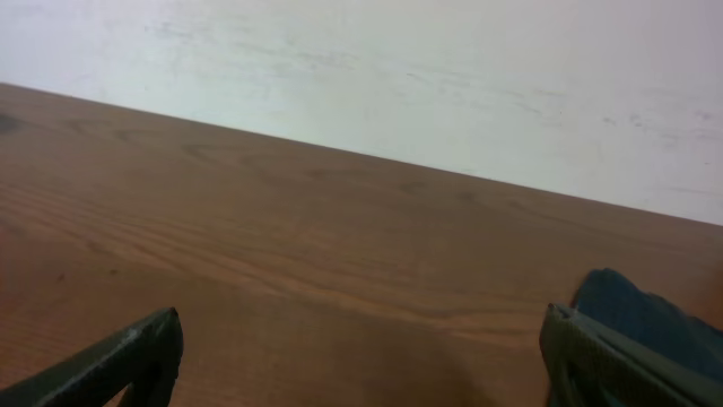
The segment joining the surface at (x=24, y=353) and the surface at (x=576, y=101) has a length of 661 mm.
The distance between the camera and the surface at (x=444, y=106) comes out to 561 mm.
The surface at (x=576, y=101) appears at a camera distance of 528 mm.
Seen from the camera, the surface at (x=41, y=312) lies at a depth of 276 mm.
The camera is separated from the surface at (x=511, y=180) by 601 mm.
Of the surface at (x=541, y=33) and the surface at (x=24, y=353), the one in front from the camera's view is the surface at (x=24, y=353).
